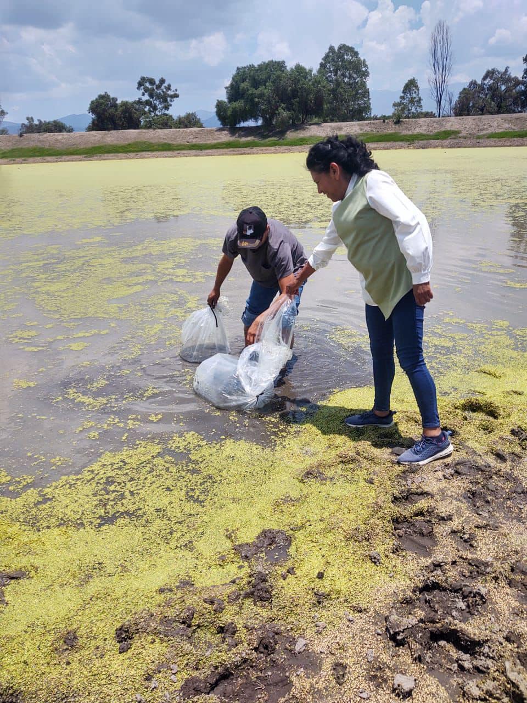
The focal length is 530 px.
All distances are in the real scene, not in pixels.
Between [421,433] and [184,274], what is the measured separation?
14.3ft

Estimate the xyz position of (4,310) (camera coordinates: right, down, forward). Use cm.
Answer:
(-270, -43, 551)

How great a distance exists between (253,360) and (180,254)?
15.4 ft

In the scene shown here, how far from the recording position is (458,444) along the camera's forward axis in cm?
283

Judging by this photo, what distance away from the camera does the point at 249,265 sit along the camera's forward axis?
143 inches

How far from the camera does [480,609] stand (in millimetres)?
1771

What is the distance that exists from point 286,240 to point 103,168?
28.5 meters

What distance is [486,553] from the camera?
6.62 feet

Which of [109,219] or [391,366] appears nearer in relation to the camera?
[391,366]

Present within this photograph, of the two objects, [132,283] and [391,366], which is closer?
[391,366]

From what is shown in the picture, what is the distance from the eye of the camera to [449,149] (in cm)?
3162

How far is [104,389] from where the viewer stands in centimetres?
379

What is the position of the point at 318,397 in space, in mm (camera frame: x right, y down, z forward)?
(378, 318, 3611)

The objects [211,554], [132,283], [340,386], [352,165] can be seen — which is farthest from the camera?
[132,283]

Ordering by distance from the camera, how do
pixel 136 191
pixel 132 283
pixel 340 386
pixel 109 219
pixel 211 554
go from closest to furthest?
pixel 211 554 → pixel 340 386 → pixel 132 283 → pixel 109 219 → pixel 136 191

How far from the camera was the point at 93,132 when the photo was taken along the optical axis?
1719 inches

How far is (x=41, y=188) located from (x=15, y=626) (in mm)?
19065

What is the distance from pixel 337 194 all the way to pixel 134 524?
1868mm

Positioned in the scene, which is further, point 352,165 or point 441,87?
point 441,87

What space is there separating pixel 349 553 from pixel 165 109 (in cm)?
6683

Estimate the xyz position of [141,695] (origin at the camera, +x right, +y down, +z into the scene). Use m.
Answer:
(-0.37, 1.04, 1.60)

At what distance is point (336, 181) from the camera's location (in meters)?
2.62

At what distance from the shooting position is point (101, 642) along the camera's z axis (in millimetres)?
1779
